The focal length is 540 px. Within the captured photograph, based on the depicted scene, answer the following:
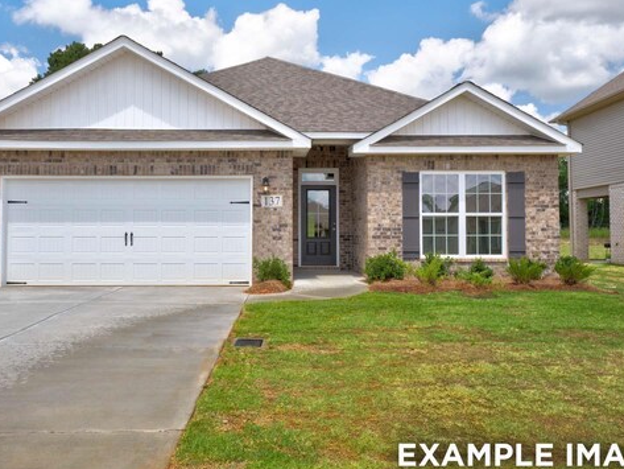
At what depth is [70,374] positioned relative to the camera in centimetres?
519

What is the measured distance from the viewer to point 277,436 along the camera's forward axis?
370 centimetres

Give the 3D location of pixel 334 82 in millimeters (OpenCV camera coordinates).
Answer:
(676, -4647, 16363)

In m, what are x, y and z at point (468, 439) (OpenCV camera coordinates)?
(1.06, 1.38, 3.76)

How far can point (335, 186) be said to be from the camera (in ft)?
47.8

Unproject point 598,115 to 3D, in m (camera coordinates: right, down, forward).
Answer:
(10.86, -4.54, 20.99)

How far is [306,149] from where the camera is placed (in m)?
12.0

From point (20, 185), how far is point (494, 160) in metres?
10.6

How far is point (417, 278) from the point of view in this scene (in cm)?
1169

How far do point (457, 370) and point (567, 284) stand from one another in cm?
745

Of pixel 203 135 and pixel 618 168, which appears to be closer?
pixel 203 135

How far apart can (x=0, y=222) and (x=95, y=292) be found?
9.17 feet

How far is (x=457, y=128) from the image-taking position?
42.2ft

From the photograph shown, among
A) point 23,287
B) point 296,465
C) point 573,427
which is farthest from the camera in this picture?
point 23,287

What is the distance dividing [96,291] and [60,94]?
179 inches

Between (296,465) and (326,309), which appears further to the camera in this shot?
(326,309)

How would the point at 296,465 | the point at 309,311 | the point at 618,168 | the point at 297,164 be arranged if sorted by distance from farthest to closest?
the point at 618,168 → the point at 297,164 → the point at 309,311 → the point at 296,465

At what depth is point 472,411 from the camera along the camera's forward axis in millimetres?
4274

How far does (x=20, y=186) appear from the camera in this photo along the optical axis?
11.3 metres

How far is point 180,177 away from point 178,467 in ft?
29.4

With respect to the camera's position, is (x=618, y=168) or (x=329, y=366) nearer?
(x=329, y=366)

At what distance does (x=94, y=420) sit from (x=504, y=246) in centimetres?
1054

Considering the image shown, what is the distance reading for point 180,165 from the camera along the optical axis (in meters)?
11.5
